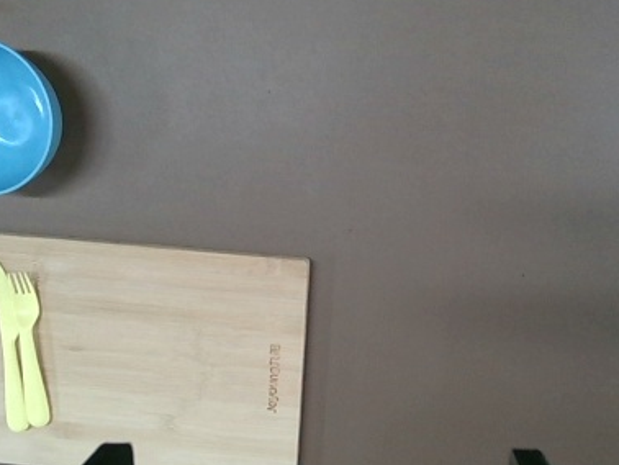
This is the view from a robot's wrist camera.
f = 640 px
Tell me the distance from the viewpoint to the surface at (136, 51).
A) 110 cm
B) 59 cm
B
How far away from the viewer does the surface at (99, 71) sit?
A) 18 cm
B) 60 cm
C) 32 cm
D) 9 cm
B
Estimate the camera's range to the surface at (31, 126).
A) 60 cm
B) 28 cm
A
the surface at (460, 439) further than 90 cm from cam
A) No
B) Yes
A
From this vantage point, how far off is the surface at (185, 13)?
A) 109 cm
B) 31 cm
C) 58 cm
C
